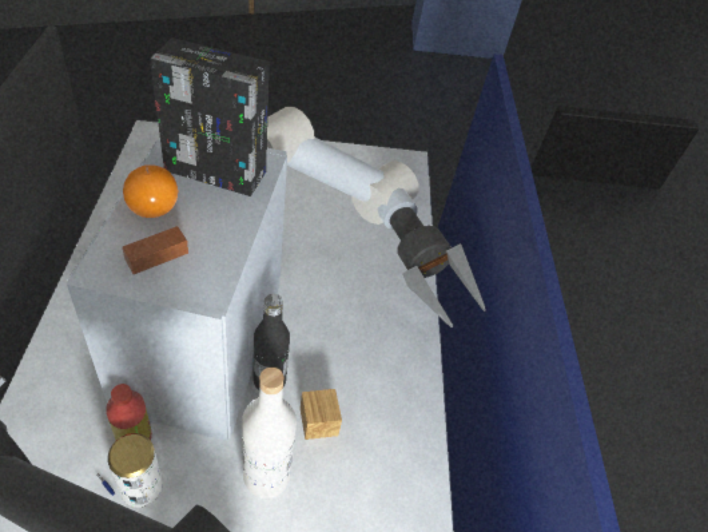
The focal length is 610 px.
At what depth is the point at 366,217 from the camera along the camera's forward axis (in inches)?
47.25

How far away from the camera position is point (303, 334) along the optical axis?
1182 mm

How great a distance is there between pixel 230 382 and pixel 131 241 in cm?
25.7

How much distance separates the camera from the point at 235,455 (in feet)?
3.315

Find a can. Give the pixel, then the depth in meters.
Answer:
(135,469), 0.850 meters

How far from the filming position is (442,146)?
2644 millimetres

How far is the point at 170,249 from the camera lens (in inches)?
31.44

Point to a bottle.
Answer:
(267, 437)

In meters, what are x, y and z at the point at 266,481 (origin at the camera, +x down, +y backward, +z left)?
(0.322, -0.924, 0.131)

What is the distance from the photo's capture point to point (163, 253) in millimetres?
796

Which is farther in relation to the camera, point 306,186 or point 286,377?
point 306,186

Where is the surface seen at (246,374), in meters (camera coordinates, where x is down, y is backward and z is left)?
(0.188, -1.054, 0.186)

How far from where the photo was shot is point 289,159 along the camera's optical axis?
3.512 feet

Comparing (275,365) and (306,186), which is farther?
(306,186)

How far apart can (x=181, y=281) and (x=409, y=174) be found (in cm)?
55.0

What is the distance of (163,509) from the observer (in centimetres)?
93.8

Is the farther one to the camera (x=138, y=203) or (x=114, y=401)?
(x=114, y=401)

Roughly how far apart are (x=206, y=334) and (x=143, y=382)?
0.676 feet

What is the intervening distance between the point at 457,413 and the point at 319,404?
0.461 metres
